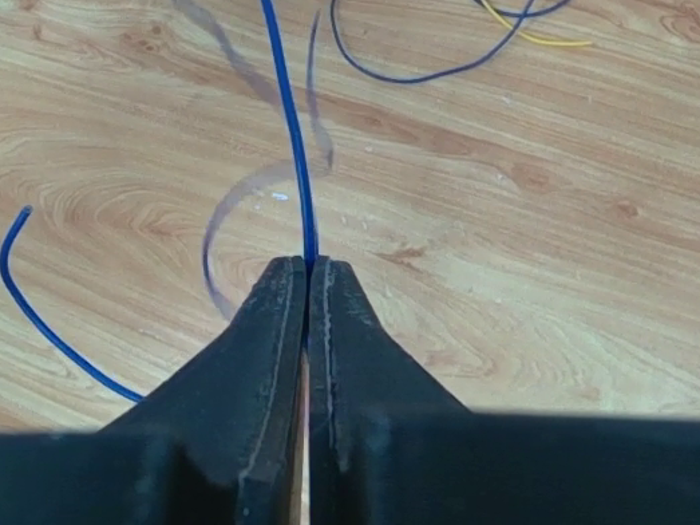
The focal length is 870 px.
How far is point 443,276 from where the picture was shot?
17.39 inches

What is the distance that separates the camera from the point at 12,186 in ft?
1.625

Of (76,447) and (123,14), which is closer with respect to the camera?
(76,447)

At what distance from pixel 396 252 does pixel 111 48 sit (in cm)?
20.7

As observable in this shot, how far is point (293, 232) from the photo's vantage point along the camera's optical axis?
1.507 ft

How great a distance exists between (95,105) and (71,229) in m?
0.074

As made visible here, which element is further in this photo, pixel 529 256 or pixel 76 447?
pixel 529 256

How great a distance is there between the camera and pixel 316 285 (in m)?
0.130

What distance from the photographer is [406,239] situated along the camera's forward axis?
44.7 centimetres

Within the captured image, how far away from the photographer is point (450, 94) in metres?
0.450

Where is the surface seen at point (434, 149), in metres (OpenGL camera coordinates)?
(0.043, 0.059, -0.449)

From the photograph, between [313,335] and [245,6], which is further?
[245,6]

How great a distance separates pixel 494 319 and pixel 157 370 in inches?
7.10

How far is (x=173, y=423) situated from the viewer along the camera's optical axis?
0.080 m

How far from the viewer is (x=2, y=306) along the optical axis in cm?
48.9

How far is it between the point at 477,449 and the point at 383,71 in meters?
0.438

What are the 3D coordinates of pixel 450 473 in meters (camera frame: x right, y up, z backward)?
(0.004, -0.008, -0.034)
